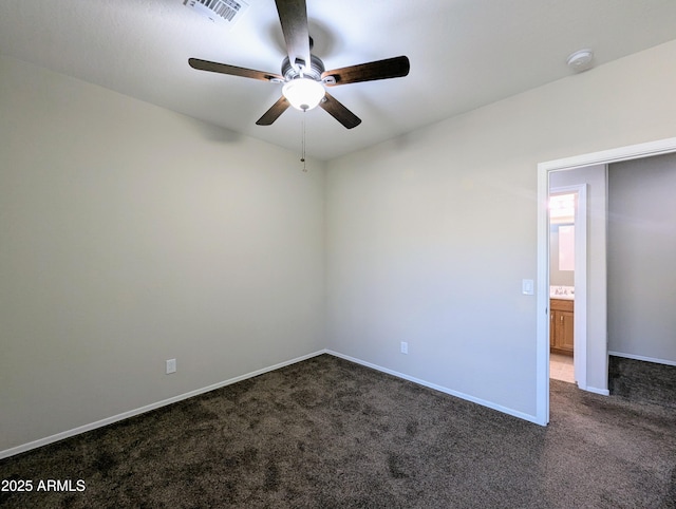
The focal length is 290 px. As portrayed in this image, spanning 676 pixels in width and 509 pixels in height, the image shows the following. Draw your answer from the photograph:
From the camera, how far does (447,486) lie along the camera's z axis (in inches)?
68.3

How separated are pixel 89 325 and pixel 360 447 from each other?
2278 millimetres

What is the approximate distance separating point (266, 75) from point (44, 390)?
8.77ft

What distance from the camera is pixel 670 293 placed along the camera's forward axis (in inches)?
147

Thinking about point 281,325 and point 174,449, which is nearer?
point 174,449

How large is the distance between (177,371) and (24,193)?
1.83 m

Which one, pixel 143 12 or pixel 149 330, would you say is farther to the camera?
pixel 149 330

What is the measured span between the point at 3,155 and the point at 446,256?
355cm

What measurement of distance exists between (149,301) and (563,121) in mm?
3729

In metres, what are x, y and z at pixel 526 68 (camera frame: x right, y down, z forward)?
(1.36, -1.35, 2.11)

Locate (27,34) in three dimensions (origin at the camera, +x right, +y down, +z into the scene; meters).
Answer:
(-1.90, -1.35, 1.79)

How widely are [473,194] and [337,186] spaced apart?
184cm

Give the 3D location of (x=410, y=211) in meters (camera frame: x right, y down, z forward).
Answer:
(0.80, -0.47, 3.22)

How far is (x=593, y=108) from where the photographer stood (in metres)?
2.12

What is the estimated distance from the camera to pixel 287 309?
12.2 ft

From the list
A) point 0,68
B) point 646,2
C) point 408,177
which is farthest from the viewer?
point 408,177

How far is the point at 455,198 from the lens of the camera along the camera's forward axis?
2.87 metres

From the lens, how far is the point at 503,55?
1.97 meters

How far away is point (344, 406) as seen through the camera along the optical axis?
2.67 m

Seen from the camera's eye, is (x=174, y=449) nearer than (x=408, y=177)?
Yes

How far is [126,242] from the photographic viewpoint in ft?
8.12

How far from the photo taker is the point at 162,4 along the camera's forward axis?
158 centimetres

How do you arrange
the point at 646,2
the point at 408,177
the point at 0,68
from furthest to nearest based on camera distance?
the point at 408,177, the point at 0,68, the point at 646,2
